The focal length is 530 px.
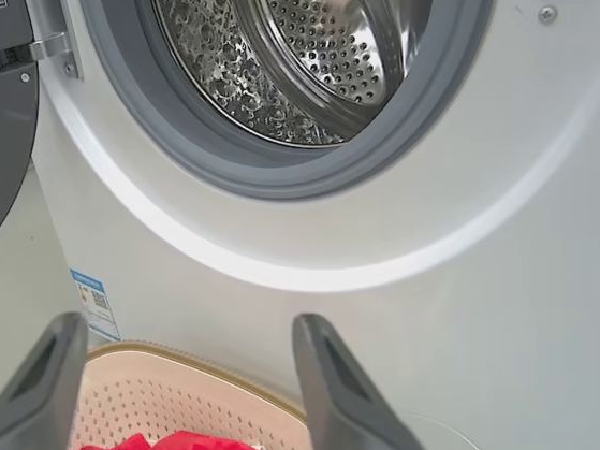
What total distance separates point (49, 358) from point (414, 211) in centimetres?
35.9

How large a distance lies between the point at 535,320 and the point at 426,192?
11.4 centimetres

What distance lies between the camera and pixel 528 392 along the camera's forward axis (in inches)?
16.63

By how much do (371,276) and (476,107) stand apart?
143 millimetres

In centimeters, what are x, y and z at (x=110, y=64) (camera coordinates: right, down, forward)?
(-17.0, -14.5, 47.7)

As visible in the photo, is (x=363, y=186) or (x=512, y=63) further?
(x=363, y=186)

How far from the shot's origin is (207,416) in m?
0.53

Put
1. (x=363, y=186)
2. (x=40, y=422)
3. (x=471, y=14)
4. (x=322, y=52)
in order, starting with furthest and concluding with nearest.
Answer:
(x=322, y=52)
(x=363, y=186)
(x=471, y=14)
(x=40, y=422)

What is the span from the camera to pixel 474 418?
0.46 meters

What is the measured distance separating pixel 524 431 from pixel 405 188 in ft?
0.70

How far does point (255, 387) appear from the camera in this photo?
49.1 cm

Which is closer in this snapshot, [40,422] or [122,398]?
[40,422]

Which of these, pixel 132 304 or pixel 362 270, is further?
pixel 132 304

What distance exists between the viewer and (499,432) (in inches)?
17.79

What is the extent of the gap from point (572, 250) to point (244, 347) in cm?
31.5

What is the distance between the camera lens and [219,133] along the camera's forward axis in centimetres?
50.0

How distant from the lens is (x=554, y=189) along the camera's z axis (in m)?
0.35

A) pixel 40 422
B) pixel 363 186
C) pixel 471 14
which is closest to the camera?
pixel 40 422

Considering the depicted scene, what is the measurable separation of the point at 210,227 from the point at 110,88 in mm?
165

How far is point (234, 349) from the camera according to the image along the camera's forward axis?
0.57 m

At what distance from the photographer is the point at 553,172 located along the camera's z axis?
35.2 cm

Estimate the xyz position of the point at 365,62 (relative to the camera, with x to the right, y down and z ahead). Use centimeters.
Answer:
(7.4, -19.7, 73.2)

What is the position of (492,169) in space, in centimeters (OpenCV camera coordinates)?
(11.9, -3.3, 38.4)
